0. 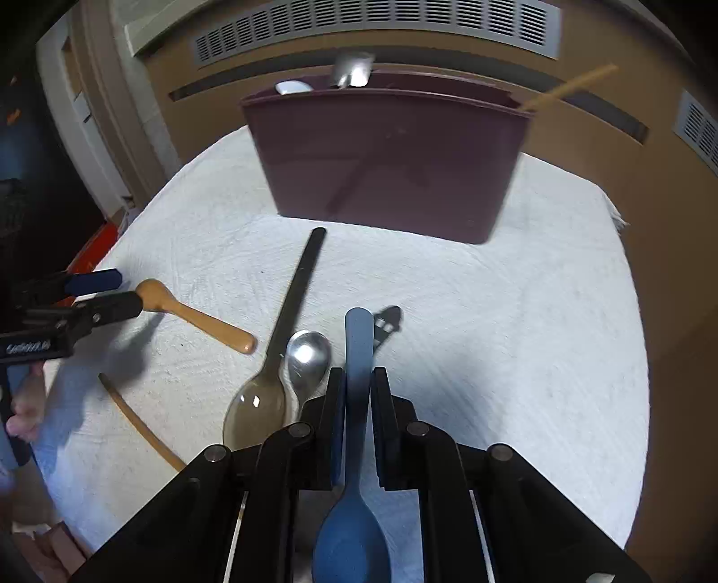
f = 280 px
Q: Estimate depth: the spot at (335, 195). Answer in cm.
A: The camera is 18.6 centimeters from the spot at (335, 195).
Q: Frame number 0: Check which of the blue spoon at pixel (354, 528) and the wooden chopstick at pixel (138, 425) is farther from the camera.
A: That's the wooden chopstick.
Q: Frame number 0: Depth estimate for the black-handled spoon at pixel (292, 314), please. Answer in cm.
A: Roughly 16.3 centimeters from the viewpoint.
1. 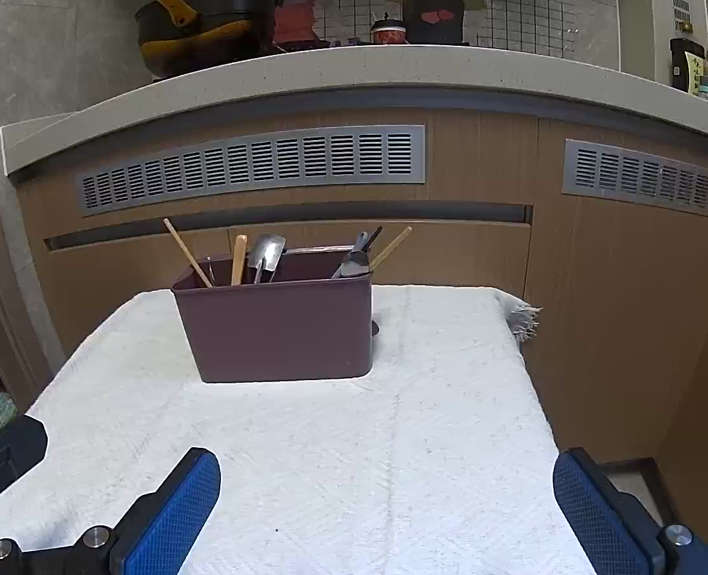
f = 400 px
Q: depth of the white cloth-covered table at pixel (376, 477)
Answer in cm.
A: Around 26.5 centimeters.
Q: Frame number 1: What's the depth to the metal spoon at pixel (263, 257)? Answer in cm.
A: That's 40.6 centimeters.
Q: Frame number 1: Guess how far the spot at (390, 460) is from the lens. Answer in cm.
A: The spot at (390, 460) sits about 27.9 centimeters away.
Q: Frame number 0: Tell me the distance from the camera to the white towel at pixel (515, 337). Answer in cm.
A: 14.4 centimeters, roughly.
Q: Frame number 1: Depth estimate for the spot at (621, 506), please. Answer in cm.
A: Maybe 6.4 centimeters.
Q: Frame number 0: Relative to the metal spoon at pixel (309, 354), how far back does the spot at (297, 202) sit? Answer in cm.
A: The spot at (297, 202) sits 6.2 centimeters further back.
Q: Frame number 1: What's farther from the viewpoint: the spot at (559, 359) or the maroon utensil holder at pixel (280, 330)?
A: Probably the spot at (559, 359).
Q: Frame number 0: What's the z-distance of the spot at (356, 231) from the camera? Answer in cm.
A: That's 20.2 centimeters.
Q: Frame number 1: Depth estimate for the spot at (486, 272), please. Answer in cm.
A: Close to 55.4 centimeters.
